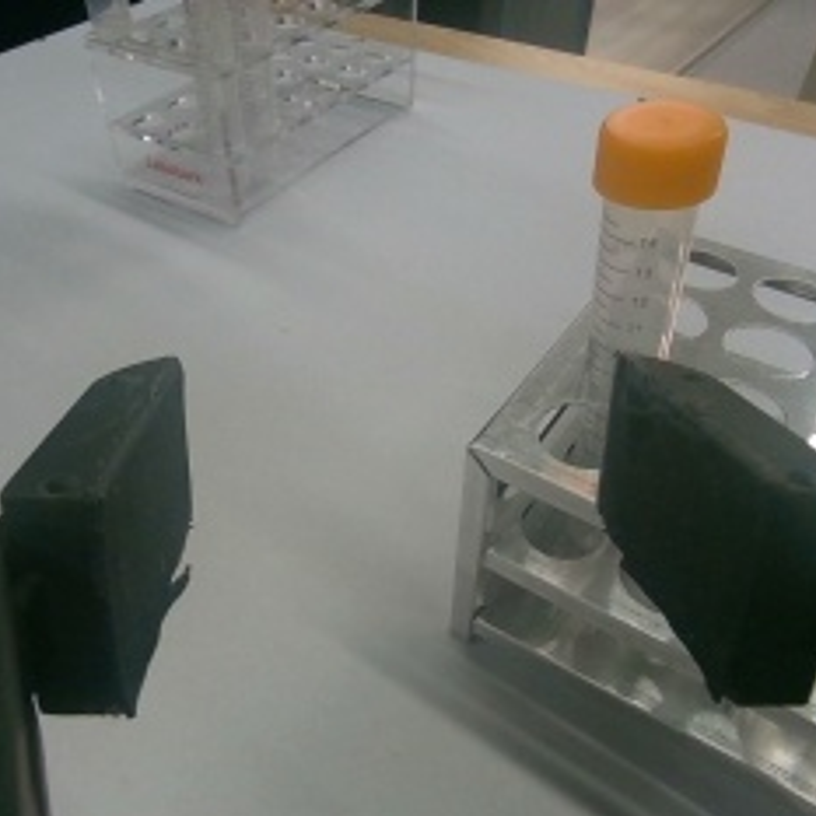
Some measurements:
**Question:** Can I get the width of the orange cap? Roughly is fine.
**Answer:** 19 mm

